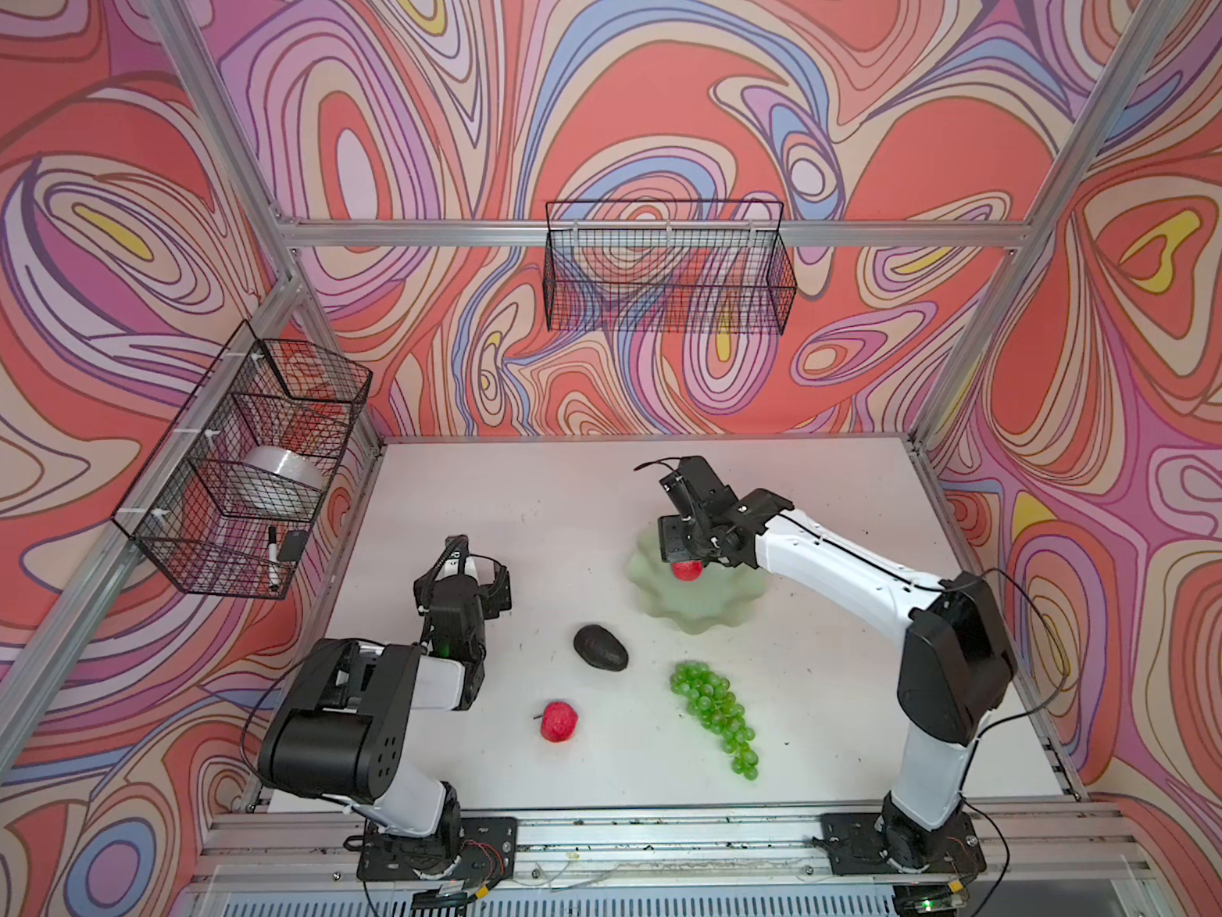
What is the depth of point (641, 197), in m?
0.912
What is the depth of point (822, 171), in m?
0.885
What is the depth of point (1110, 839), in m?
0.777
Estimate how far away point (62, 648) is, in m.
0.536
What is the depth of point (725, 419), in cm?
126.0
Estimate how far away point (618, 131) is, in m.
0.842
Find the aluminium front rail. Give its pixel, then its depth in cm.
(237, 846), 75.7 cm
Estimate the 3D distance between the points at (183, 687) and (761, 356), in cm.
106.7
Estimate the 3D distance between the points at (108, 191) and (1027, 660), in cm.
142.7
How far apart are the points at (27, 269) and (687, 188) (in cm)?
80.2
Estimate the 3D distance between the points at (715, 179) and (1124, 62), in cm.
53.6
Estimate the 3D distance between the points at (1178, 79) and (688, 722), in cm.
104.2
